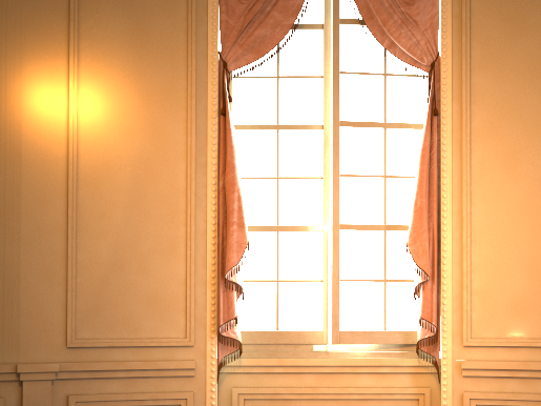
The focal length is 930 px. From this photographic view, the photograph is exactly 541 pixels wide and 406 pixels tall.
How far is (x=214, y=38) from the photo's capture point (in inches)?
222

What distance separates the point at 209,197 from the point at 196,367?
39.0 inches

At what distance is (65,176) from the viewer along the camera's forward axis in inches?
212

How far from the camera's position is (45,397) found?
203 inches

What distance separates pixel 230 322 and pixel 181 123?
1.19 meters

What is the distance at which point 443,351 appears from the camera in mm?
5269

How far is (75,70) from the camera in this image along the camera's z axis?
545 cm

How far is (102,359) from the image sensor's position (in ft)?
17.5

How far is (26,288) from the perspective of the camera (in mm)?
5239

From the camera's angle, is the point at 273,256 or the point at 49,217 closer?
the point at 49,217

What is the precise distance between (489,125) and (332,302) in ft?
4.53

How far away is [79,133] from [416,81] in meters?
2.00

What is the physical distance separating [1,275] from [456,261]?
251cm

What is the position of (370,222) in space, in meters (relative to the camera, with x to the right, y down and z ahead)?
(0.60, 0.12, 5.61)

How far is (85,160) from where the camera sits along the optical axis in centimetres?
543

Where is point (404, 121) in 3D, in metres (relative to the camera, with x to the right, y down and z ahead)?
(0.82, -0.50, 5.69)

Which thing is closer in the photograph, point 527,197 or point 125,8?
point 527,197

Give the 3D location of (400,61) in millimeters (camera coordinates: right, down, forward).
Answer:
(797, -860, 5733)

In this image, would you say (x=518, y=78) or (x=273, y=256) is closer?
(x=518, y=78)

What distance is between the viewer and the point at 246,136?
5.84 m

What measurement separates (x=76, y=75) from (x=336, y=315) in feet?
6.57
